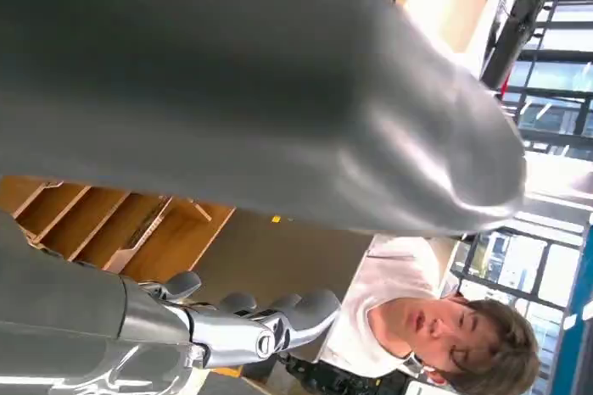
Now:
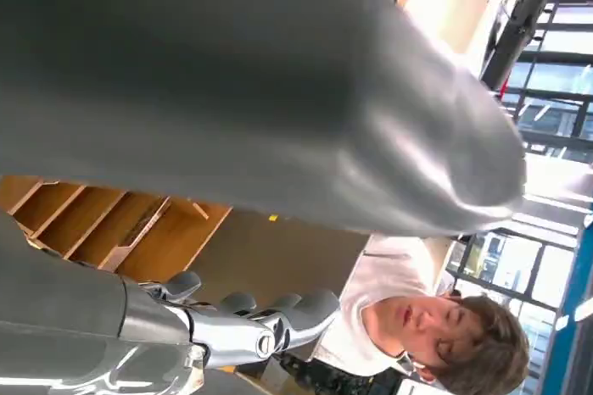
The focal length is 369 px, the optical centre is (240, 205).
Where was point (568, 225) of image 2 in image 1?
[573, 224]
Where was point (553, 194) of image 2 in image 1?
[556, 192]
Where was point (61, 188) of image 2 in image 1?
[63, 191]
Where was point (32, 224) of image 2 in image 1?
[36, 228]
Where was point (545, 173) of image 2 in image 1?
[548, 171]
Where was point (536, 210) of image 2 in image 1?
[539, 209]
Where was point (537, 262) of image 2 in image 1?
[543, 261]
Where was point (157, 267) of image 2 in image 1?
[160, 269]
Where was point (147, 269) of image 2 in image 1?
[150, 272]
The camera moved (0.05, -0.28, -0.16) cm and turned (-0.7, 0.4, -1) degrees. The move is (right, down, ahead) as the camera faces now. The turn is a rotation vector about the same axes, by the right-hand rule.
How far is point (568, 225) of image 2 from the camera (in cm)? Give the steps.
In image 1: (573, 224)
Lens distortion: small
Corrected for the turn = (573, 224) rotated by (0.7, -0.4, 1) degrees = (568, 225)
Parallax in x = 568 - 568 = 0 px, too small to triangulate
Estimated depth ≈ 431.0 cm
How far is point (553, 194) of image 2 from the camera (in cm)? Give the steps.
In image 1: (556, 192)
Lens distortion: small
Corrected for the turn = (556, 192) rotated by (0.7, -0.4, 1) degrees = (552, 193)
Parallax in x = 552 - 553 = -1 px, too small to triangulate
Estimated depth ≈ 433.1 cm
